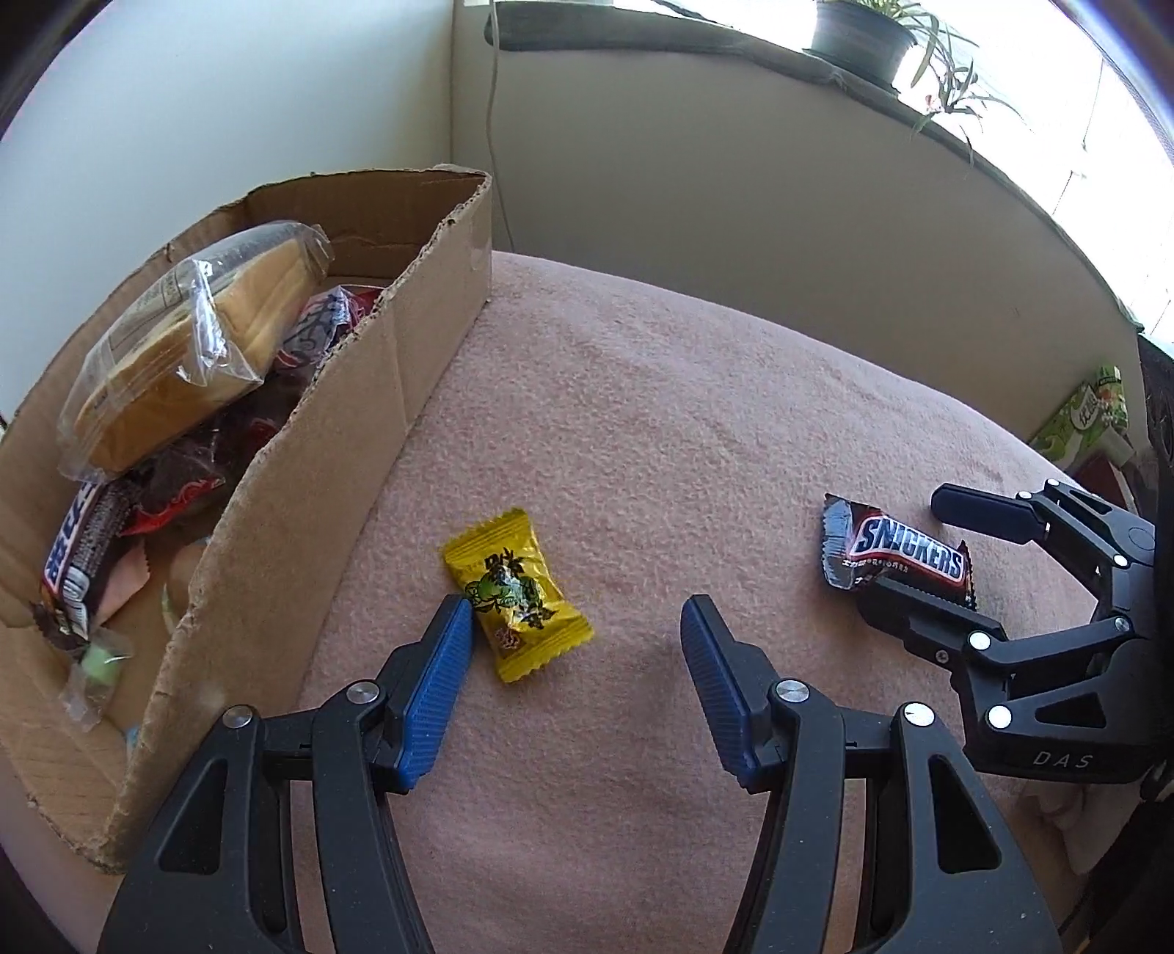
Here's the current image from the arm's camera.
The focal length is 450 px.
Comparing the yellow candy and the cardboard box at (413, 233), the more distant object is the cardboard box.
The true width of the yellow candy is 2.3 centimetres.
Relative to the camera, the bagged bread loaf sits at a depth of 8.3 centimetres.
